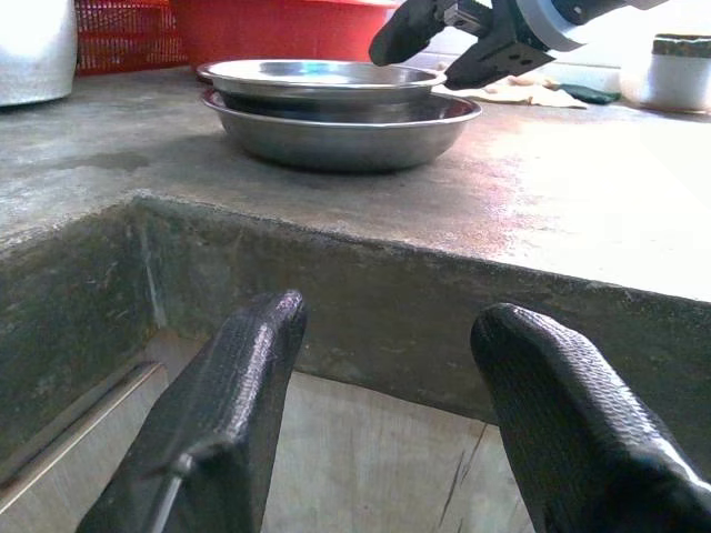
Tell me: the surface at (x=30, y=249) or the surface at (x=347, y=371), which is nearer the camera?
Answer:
The surface at (x=30, y=249)
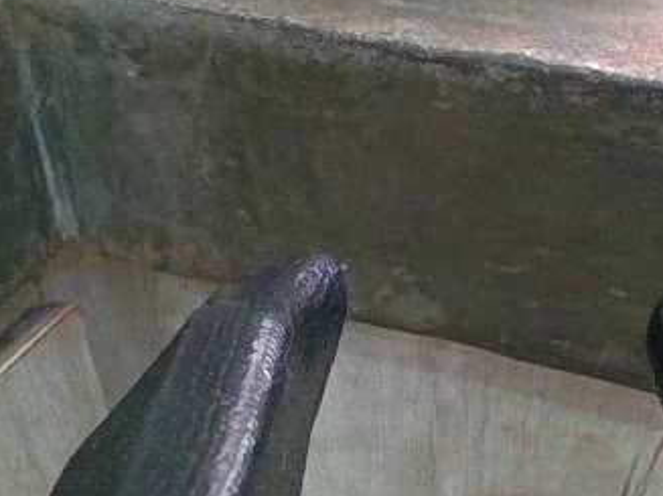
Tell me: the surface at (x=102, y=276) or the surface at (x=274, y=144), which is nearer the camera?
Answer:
The surface at (x=274, y=144)
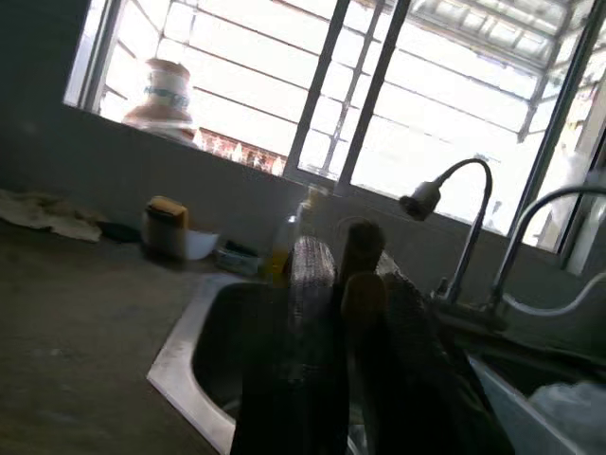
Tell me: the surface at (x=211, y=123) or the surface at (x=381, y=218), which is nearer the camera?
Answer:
The surface at (x=381, y=218)
